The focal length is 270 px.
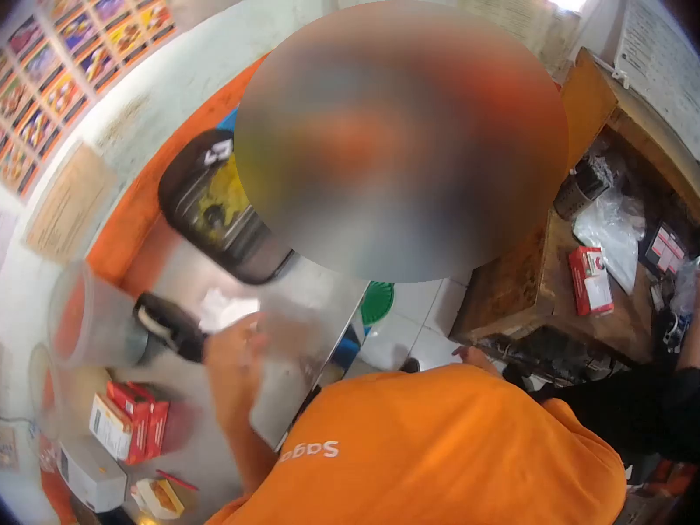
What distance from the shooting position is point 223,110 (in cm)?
70.8

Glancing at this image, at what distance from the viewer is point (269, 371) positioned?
19.41 inches

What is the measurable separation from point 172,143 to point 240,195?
0.973ft

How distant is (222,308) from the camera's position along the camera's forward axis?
523 millimetres

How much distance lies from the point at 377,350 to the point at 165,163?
1.182m

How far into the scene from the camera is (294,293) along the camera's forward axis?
55.6 cm

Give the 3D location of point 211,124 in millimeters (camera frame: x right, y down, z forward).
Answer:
(-440, -447, 698)

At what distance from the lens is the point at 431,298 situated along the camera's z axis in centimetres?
133.1

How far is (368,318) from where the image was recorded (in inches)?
39.34

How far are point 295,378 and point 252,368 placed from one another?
240mm

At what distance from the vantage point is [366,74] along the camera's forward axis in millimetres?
596

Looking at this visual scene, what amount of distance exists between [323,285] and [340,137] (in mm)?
389

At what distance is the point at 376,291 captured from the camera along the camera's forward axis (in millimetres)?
1003

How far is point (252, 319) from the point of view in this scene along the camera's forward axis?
0.308m

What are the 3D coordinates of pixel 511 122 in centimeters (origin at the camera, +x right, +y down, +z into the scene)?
(54.4, -46.5, 68.6)

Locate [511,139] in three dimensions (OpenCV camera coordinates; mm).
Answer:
(551, -415, 721)
